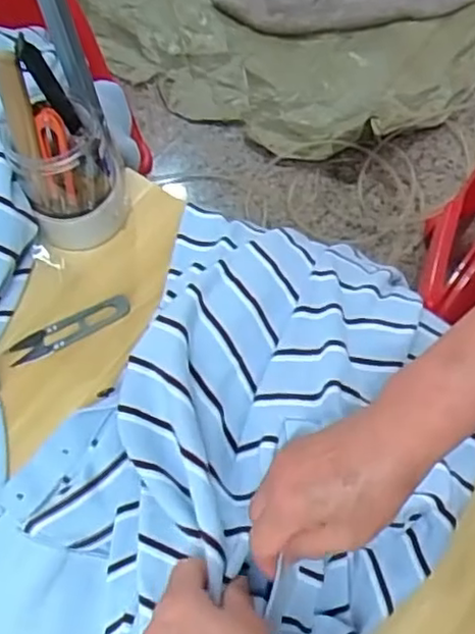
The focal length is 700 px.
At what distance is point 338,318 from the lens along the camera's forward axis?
0.508 m

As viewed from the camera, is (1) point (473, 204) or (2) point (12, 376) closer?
(2) point (12, 376)

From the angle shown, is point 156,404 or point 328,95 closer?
point 156,404

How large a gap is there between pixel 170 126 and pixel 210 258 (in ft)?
3.550

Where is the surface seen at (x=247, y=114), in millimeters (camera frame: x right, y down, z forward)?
(22, -452, 1567)

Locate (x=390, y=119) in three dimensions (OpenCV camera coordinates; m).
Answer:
(0.311, -0.400, 1.421)

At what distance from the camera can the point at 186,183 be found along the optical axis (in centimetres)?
148.2

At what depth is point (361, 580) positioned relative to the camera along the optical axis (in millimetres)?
465

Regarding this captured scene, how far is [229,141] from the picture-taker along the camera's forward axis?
1546mm

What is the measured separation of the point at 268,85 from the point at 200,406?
1.258m

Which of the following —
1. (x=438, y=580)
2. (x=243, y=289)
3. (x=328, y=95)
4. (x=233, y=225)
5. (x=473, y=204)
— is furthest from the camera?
(x=328, y=95)

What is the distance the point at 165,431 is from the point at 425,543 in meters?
0.192

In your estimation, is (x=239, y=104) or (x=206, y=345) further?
(x=239, y=104)

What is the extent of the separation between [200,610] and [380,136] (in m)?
1.250

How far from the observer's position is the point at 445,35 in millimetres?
1636

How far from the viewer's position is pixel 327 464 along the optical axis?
14.51 inches

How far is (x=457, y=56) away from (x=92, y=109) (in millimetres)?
1308

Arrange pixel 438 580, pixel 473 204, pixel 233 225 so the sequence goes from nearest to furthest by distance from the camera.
pixel 438 580 < pixel 233 225 < pixel 473 204

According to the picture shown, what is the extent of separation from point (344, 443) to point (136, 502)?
0.172 m

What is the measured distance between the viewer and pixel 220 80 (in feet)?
5.304

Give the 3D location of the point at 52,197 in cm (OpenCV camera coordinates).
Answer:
(-14.8, -9.6, 56.1)

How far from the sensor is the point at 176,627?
35.1 cm

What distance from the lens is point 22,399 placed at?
54.5 centimetres
